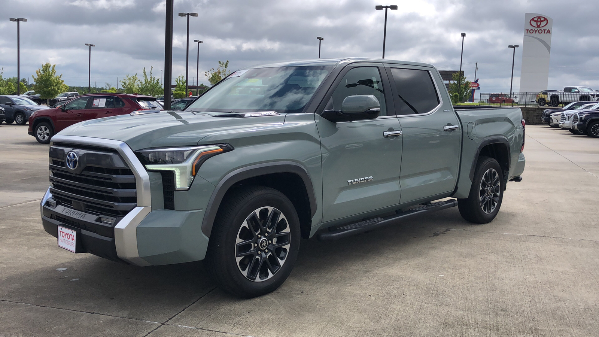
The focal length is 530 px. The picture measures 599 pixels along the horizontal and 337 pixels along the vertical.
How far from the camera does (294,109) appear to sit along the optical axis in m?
4.46

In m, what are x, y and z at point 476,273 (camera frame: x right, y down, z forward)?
(1.57, 0.93, 4.68)

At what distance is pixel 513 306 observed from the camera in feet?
12.8

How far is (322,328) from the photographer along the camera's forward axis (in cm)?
349

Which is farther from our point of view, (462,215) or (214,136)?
(462,215)

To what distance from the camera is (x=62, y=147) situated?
12.9 feet

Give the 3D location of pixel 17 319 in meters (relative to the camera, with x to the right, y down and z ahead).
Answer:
(-1.92, 1.03, 3.57)

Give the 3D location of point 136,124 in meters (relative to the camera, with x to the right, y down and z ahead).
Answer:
(-1.18, -0.32, 3.82)

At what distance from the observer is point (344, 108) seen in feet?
14.0

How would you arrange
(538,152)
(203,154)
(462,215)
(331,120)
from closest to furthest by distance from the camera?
1. (203,154)
2. (331,120)
3. (462,215)
4. (538,152)

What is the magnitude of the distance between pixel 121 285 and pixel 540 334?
3.14m

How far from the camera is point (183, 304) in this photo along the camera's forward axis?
3912 millimetres

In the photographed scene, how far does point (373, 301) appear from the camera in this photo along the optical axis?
13.0 ft

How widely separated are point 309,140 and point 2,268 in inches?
116

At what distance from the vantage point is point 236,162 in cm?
367

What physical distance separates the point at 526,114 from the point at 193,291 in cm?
4115

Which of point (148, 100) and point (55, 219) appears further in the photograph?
point (148, 100)

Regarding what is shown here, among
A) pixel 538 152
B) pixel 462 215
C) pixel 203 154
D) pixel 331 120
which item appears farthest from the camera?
pixel 538 152

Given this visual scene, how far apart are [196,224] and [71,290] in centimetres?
142

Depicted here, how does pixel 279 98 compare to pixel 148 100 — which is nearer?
pixel 279 98

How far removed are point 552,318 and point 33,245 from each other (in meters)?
4.82

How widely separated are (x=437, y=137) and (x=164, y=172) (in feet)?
10.2

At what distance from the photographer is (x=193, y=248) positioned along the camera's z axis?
353 cm
